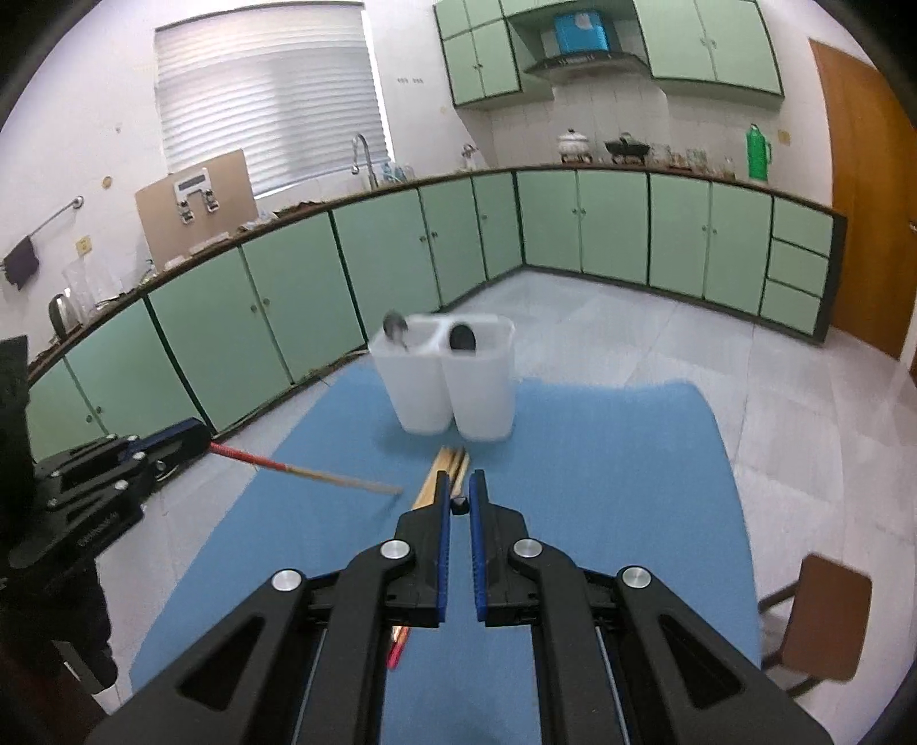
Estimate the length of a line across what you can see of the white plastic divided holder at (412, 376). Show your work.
Actual span ≈ 14.0 cm
Edge pixels: (407, 317), (412, 433)
Apparent span = sqrt((412 - 407)^2 + (433 - 317)^2) = 116 px
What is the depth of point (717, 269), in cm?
148.9
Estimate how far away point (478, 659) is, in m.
0.207
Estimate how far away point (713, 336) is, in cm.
141.8
